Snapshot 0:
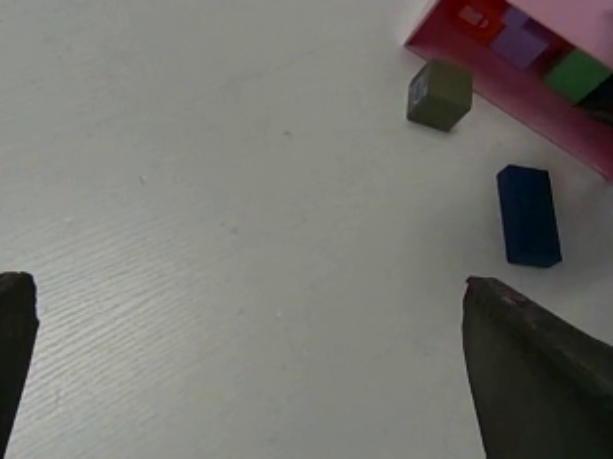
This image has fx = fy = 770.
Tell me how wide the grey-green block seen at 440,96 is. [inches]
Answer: 1.6
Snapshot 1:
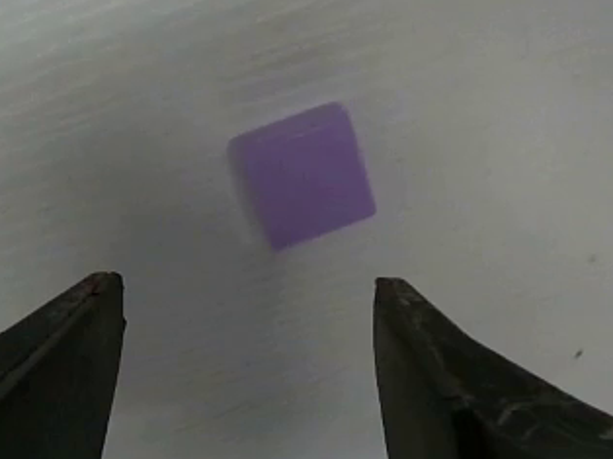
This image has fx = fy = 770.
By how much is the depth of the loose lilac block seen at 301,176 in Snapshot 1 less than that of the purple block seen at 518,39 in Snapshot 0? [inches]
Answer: 11.2
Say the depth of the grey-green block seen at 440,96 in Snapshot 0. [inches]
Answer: 17.7
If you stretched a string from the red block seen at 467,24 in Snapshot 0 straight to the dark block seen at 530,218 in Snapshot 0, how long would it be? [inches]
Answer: 5.2
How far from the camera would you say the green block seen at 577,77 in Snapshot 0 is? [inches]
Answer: 19.1
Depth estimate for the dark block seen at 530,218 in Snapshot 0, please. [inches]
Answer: 17.8
